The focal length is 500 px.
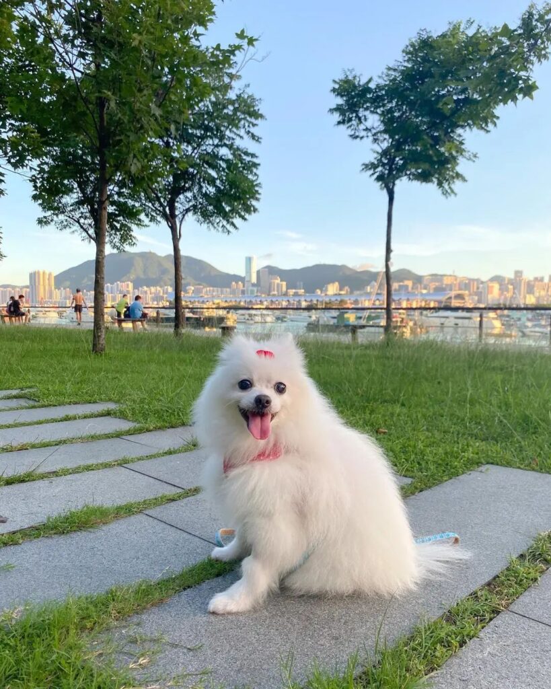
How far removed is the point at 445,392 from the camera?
6.41 metres

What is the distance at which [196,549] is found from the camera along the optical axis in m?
2.47

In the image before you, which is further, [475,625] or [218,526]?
[218,526]

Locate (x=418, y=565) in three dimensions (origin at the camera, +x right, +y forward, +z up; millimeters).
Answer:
(641, 2229, -993)

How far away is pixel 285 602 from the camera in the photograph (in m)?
2.05

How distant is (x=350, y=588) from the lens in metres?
2.03

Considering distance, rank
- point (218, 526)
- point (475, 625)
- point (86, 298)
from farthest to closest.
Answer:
point (86, 298)
point (218, 526)
point (475, 625)

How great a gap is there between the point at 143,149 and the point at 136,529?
821 cm

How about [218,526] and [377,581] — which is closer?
[377,581]

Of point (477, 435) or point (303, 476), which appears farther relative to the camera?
point (477, 435)

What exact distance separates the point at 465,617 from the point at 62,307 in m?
31.0

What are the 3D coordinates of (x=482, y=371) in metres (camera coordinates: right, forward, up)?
(3.22, 7.70, -0.42)

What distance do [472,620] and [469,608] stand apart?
0.07m

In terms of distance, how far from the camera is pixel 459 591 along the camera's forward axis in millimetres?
2121

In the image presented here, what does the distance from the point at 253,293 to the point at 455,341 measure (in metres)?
25.3

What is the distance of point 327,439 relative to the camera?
201cm

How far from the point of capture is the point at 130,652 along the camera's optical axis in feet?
5.49

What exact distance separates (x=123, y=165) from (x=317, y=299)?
1335 cm

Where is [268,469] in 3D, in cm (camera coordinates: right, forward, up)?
(-3, 193, -49)

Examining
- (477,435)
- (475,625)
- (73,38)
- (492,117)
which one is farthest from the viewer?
(492,117)

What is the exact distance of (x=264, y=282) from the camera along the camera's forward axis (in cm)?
4422

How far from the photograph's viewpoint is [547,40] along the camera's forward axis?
5945 millimetres

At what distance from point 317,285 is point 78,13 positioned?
120 ft
